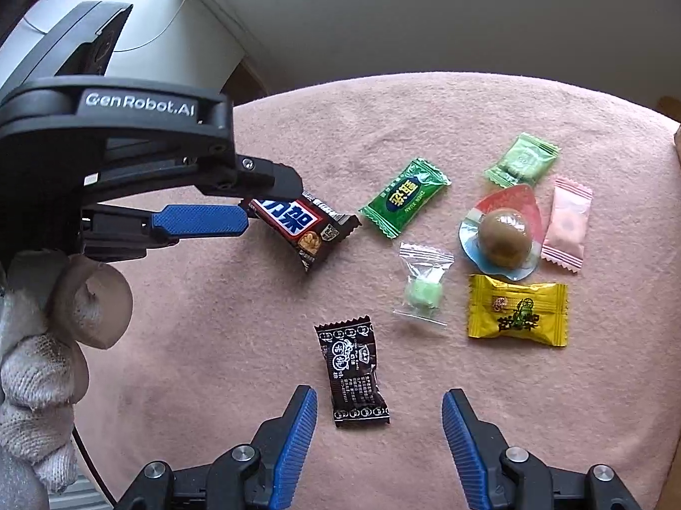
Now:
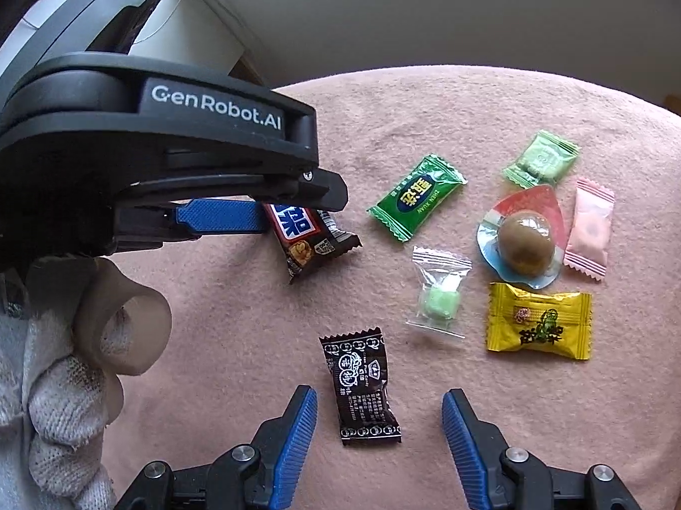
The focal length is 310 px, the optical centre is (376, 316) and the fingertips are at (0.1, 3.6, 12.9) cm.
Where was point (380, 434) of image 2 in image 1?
[370, 415]
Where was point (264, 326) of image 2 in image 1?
[265, 318]
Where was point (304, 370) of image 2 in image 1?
[301, 358]
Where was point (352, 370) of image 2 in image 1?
[344, 355]
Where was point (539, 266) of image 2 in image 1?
[515, 259]
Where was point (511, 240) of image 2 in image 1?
[489, 236]
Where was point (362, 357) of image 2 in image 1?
[353, 343]
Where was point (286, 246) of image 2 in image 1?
[294, 242]
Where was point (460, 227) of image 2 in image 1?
[444, 225]
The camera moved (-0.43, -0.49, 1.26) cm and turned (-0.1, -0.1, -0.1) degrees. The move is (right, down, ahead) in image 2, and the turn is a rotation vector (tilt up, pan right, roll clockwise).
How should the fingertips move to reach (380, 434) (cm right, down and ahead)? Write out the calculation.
In image 1: (370, 415)
Lens distortion: too large to triangulate
Depth ≈ 12.3 cm
Right of the camera ≈ 0.1 cm
Down from the camera ≈ 4.9 cm
Offset = (right, down, depth) - fingertips = (0.1, 4.9, 12.3) - (0.1, 3.6, 12.9) = (0.0, 1.3, -0.6) cm
Between the fingers? maybe
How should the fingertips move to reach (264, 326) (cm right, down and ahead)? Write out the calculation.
In image 1: (265, 318)
Lens distortion: small
Without the rotation = (265, 318) rotated by (0.1, 0.1, 0.1) degrees = (266, 317)
Parallax in y = 317 - 326 = -9 px, too small to triangulate
Depth ≈ 15.2 cm
Right of the camera ≈ -5.8 cm
Down from the camera ≈ 0.5 cm
Offset = (right, down, depth) - fingertips = (-5.8, 0.5, 15.2) - (0.1, 3.6, 12.9) = (-5.9, -3.1, 2.3) cm
Between the fingers? no
